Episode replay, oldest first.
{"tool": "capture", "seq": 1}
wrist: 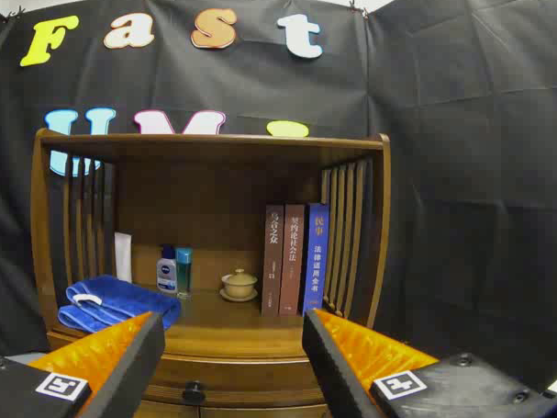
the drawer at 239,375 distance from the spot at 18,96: 143.7 centimeters
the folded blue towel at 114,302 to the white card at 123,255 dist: 20.7 centimeters
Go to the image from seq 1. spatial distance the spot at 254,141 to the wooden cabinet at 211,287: 50.3 centimeters
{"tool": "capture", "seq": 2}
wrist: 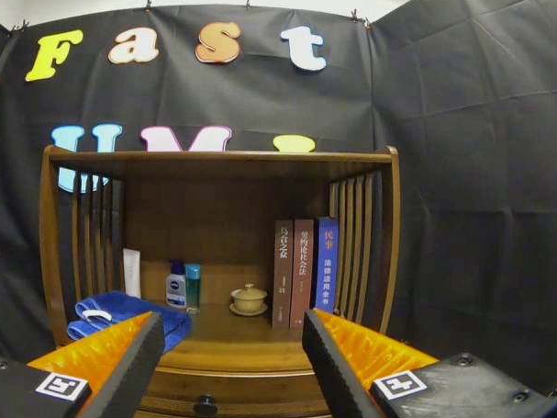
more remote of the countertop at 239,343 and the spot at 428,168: The spot at 428,168
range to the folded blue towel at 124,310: 47.6 centimeters
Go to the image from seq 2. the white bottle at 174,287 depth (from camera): 67.3 centimeters
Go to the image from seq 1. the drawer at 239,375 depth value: 41.2 centimeters
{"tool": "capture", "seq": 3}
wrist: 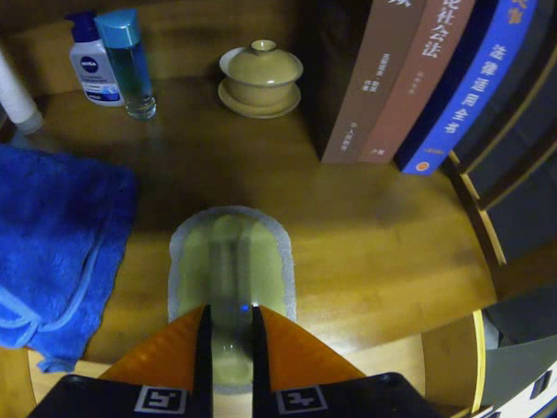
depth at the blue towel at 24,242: 14.3 centimeters
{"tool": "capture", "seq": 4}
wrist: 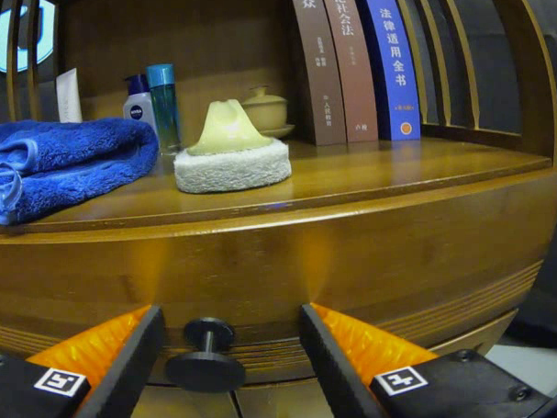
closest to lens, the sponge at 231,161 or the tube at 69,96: The sponge
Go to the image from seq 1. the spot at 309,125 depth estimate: 111.7 centimeters
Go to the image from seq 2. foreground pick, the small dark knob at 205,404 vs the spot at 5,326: The small dark knob at 205,404
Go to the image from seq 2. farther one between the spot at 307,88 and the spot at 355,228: The spot at 307,88
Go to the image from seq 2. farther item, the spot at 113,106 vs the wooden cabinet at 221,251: The spot at 113,106
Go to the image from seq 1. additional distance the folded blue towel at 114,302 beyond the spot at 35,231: 10.0 centimeters
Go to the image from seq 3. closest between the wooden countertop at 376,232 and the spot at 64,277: The spot at 64,277
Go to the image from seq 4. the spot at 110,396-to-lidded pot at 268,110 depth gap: 29.7 centimeters
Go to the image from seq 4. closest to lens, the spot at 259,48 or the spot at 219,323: The spot at 219,323
